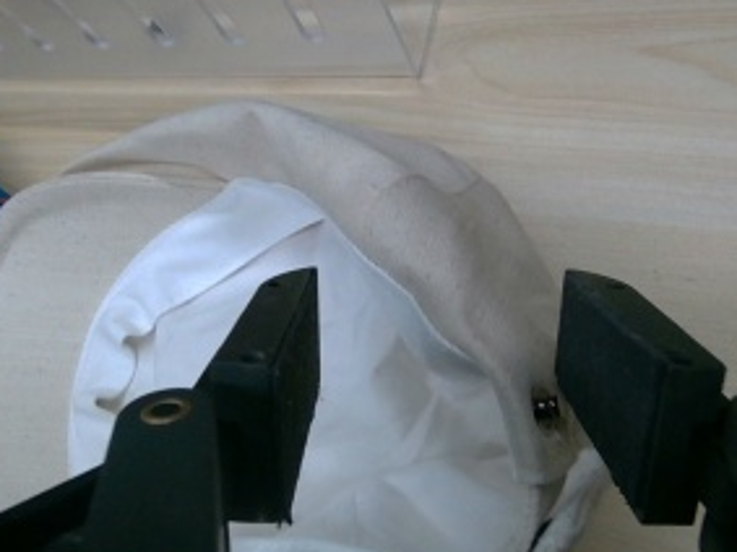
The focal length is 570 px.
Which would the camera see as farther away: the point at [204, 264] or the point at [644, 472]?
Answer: the point at [204, 264]
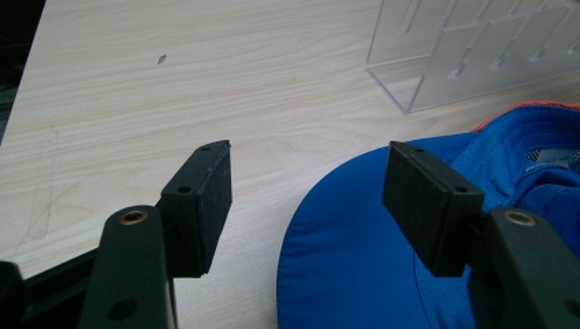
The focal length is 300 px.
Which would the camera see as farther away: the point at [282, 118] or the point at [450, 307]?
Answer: the point at [282, 118]
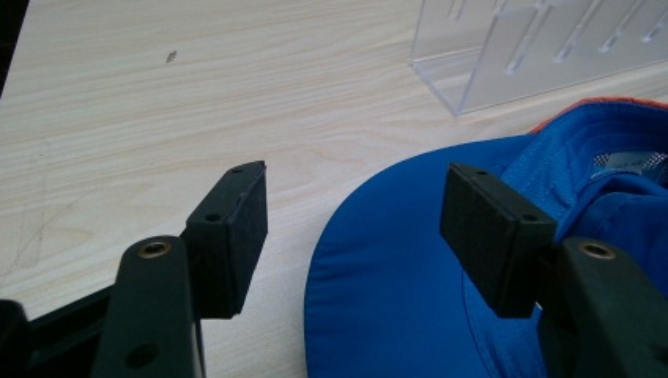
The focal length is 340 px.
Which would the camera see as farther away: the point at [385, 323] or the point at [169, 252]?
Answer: the point at [385, 323]
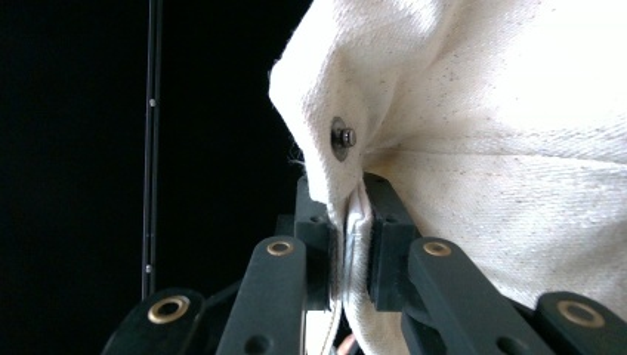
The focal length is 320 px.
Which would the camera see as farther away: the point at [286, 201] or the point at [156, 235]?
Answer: the point at [286, 201]
